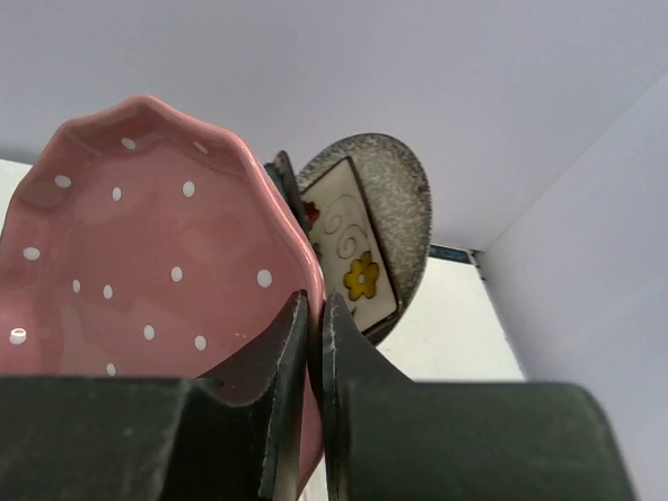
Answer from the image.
Out of the point at column 552, row 310 and the point at column 93, row 82, closest to the camera is the point at column 93, row 82.
Of the point at column 660, row 385 and the point at column 35, row 236, the one nearer the lens is the point at column 35, row 236.
The estimated depth of the point at column 228, row 261 from the camera is 16.5cm.
Comparing the point at column 466, row 267 with the point at column 385, row 71, the object at greater depth is the point at column 466, row 267.
The point at column 228, row 261 and the point at column 385, row 71 are 47.5cm apart.
The point at column 552, row 310 lies at a distance from the point at column 660, row 385 of about 18.8cm.
